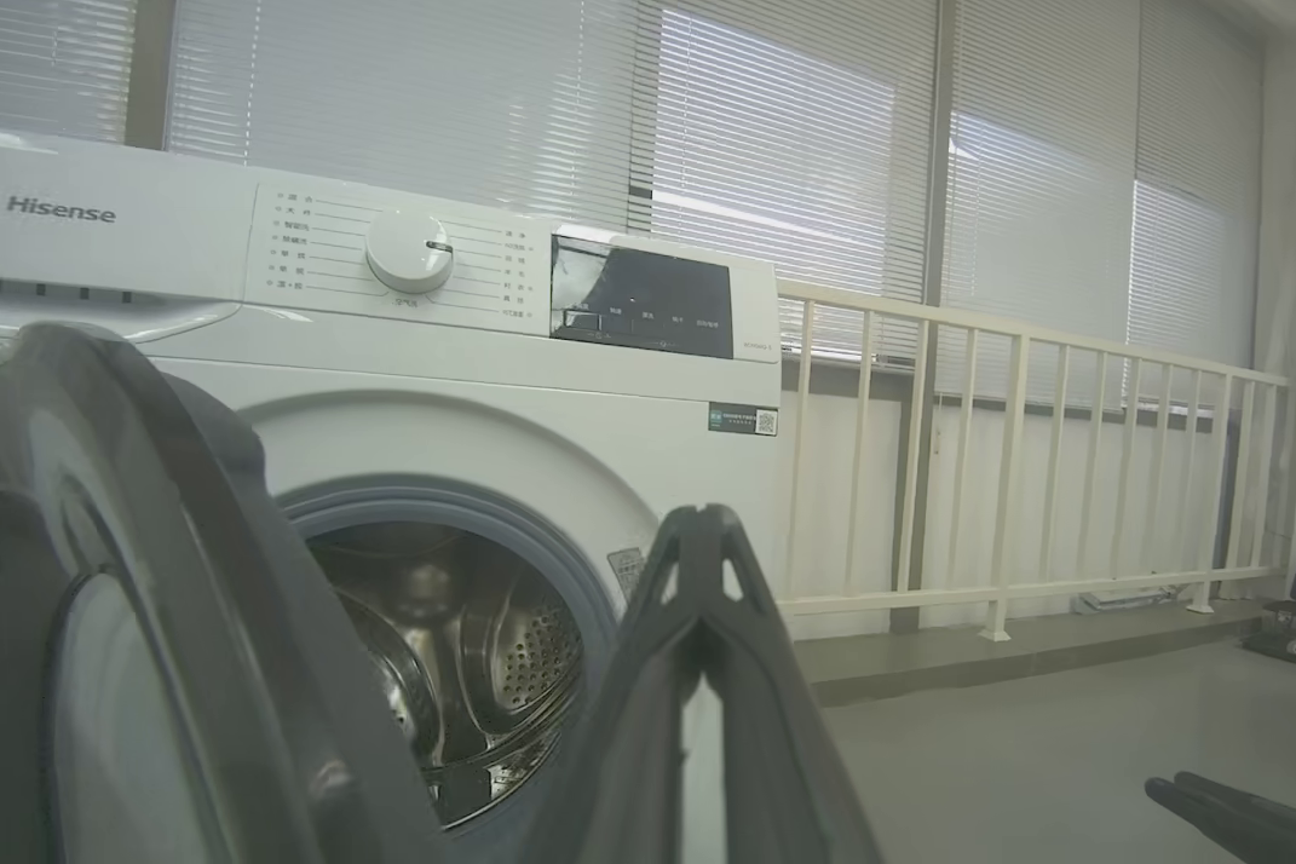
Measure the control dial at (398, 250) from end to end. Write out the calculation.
Real size ≈ 5.5 cm
Edges: (366, 246), (452, 258)
Size in the image = √((452 − 366)² + (258 − 246)²) = 87 px
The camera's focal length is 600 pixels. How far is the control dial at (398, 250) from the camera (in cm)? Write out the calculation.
Depth = focal length × real size / size in the image = 600 × 5.5 / 87 = 37.9 cm
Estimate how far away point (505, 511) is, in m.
0.452
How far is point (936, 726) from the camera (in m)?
1.361
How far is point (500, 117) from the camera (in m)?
1.367
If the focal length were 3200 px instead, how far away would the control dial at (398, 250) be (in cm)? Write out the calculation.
Depth = focal length × real size / size in the image = 3200 × 5.5 / 87 = 202.3 cm
